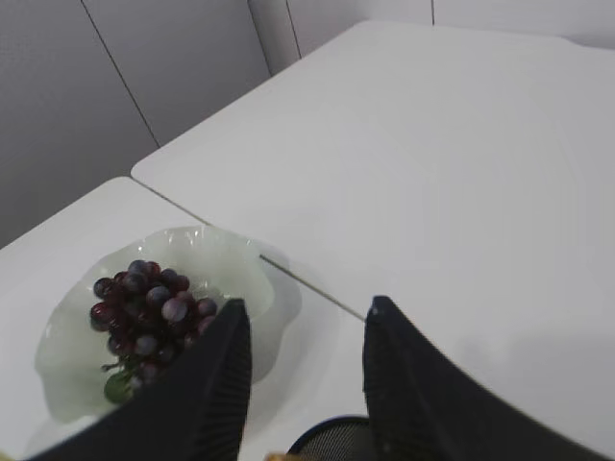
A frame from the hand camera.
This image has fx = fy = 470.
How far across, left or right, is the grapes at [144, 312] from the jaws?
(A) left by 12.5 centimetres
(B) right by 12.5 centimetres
A
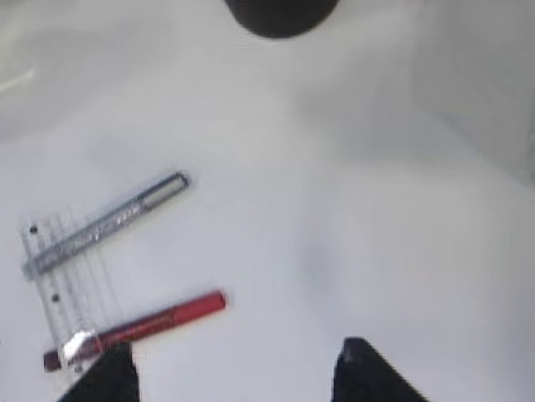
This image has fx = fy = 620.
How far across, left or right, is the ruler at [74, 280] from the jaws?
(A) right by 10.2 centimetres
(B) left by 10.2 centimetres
B
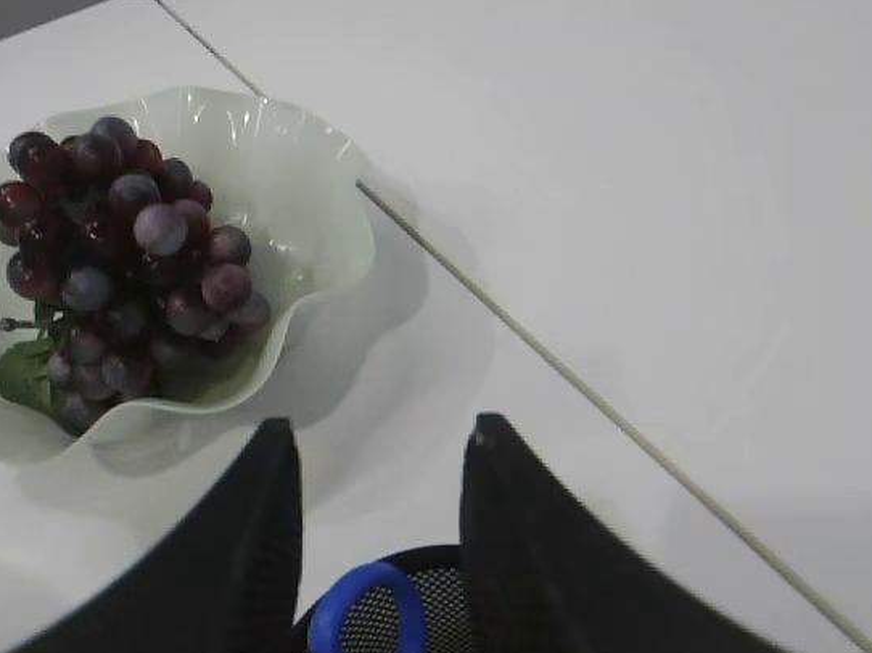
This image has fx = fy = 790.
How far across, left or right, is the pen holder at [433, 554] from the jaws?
right by 1.3 centimetres
